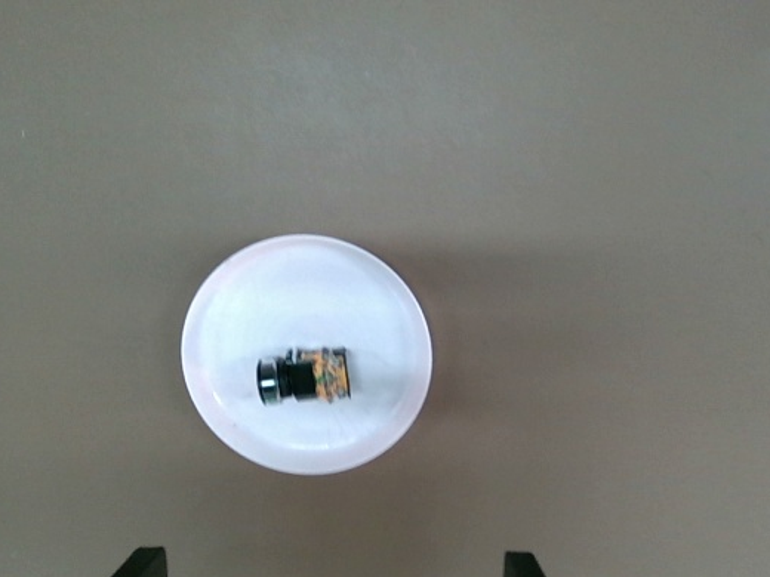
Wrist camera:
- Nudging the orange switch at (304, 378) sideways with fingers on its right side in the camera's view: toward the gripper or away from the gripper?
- away from the gripper
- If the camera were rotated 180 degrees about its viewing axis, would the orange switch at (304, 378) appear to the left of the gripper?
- no
